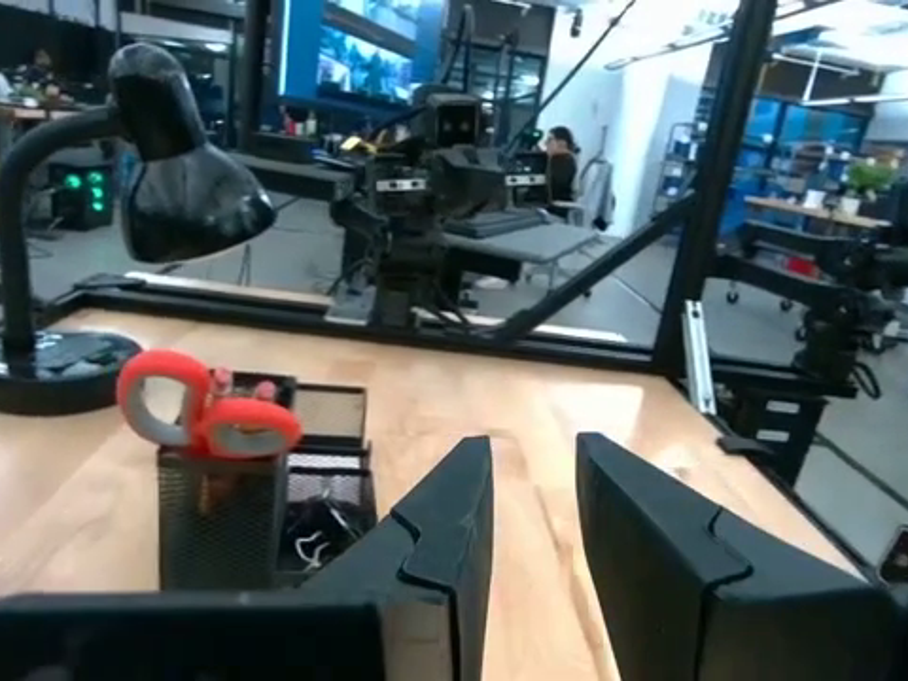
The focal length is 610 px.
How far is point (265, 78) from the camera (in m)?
1.292
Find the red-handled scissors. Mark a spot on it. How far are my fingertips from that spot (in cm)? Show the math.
Where the fingertips would meet: pixel (529, 454), depth ≈ 11.0 cm
Red-handled scissors: pixel (233, 428), depth ≈ 25.2 cm
Forward = object depth − fingertip depth = 25.2 − 11.0 = 14.2 cm
Right of the fingertips ≈ -10.8 cm
Down from the fingertips ≈ 1.4 cm
Straight-line distance = √(forward² + right² + down²) = √(14.2² + (-10.8)² + 1.4²) = 17.9 cm
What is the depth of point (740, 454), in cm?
61.0
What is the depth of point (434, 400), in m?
0.622
